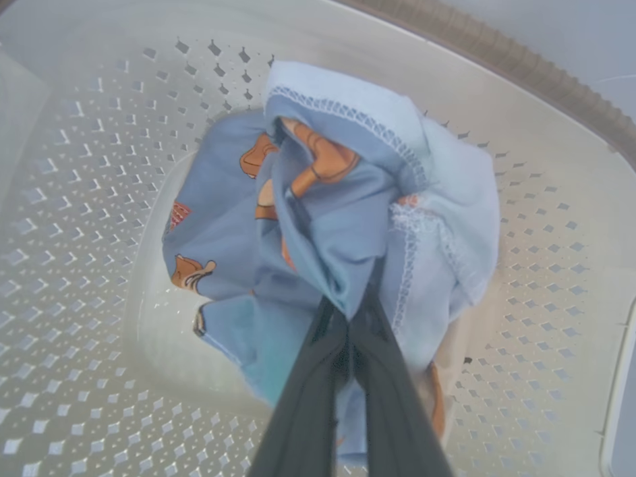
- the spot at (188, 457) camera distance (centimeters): 18.0
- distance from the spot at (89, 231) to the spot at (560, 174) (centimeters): 25.9
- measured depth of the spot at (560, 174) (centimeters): 15.1
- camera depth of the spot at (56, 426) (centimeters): 16.8
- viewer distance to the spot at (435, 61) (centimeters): 12.9
